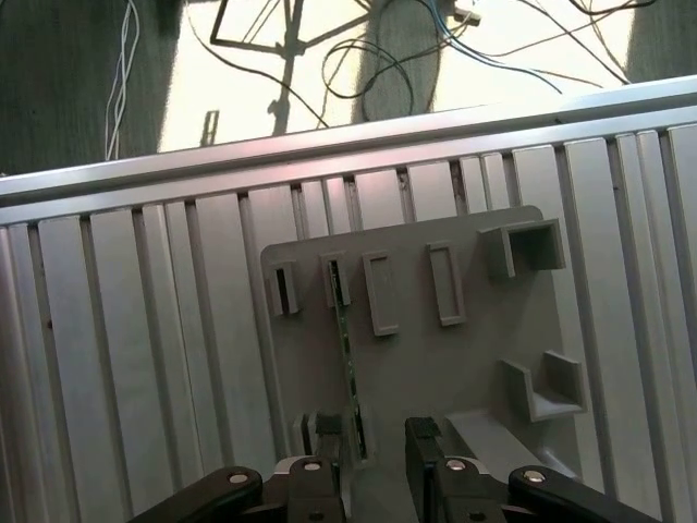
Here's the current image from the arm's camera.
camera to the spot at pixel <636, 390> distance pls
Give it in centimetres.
About 31.7 cm.
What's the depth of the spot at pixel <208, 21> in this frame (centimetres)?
About 115.4 cm.
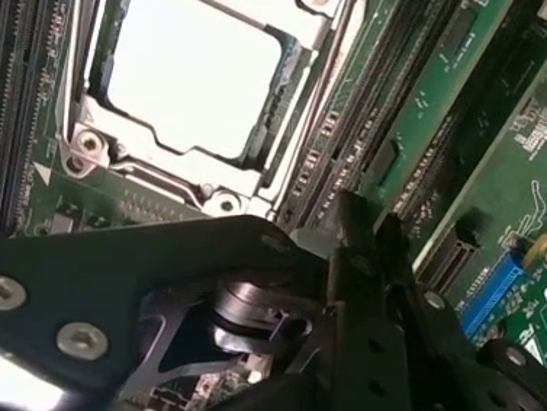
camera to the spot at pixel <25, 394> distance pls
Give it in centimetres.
About 7.0 cm.
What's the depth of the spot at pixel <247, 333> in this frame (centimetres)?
About 11.3 cm.
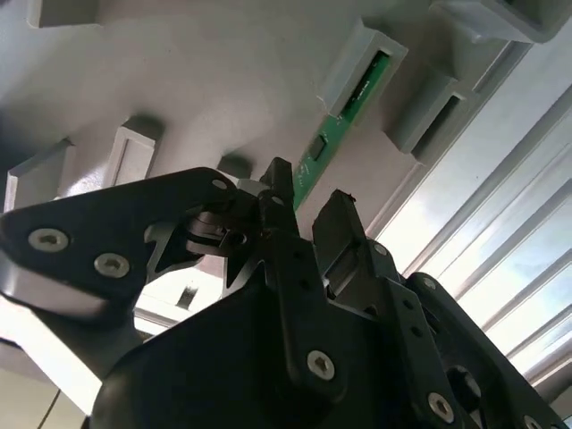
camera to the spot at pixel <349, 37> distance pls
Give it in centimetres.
About 15.1 cm.
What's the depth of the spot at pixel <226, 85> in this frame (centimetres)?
About 16.1 cm.
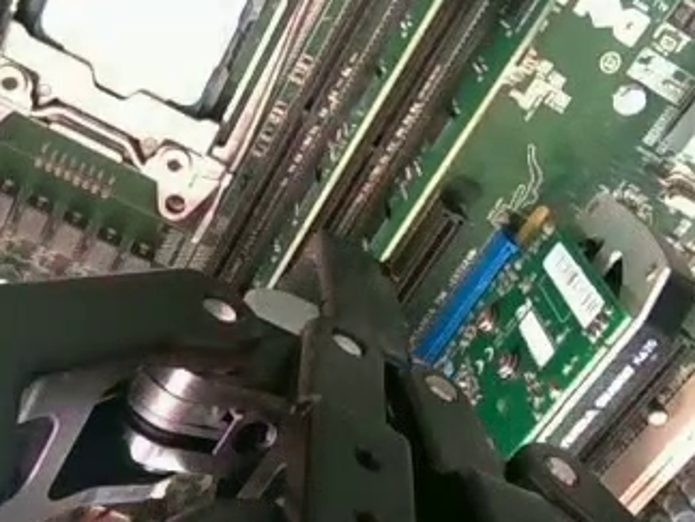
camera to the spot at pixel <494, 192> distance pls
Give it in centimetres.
About 24.2 cm.
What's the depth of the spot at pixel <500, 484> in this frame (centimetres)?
About 10.5 cm.
